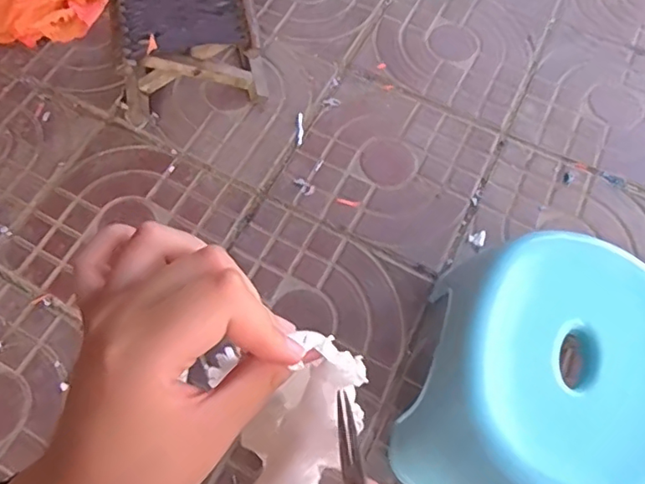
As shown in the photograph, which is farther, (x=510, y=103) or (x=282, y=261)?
(x=510, y=103)

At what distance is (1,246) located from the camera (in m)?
0.85

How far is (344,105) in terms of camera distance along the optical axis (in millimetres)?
1026

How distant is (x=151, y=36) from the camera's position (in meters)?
0.86

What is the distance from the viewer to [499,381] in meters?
0.60

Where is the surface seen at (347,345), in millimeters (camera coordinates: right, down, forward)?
(35, 149, 844)

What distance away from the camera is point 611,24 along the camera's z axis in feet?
3.62

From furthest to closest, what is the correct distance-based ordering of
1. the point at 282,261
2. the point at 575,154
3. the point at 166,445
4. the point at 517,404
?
1. the point at 575,154
2. the point at 282,261
3. the point at 517,404
4. the point at 166,445

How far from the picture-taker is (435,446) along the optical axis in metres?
0.66

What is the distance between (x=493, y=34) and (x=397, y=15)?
7.43 inches

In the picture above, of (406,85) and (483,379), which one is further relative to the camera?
(406,85)

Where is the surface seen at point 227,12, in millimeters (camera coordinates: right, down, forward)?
(-161, -386, 905)

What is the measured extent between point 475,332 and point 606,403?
0.448 ft

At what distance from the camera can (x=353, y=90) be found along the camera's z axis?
104.1cm

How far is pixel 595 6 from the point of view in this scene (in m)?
1.12

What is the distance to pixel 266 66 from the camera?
3.399 ft

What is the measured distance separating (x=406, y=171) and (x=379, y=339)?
0.980 feet

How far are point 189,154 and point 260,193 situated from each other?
0.15 metres

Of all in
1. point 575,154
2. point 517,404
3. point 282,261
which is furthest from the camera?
point 575,154

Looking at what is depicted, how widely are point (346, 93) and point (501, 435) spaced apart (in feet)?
2.19

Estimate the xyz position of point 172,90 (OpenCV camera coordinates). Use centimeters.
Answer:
(-27.9, -28.3, 100.6)

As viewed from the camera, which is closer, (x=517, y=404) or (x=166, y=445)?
(x=166, y=445)

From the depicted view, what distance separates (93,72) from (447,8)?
2.317ft
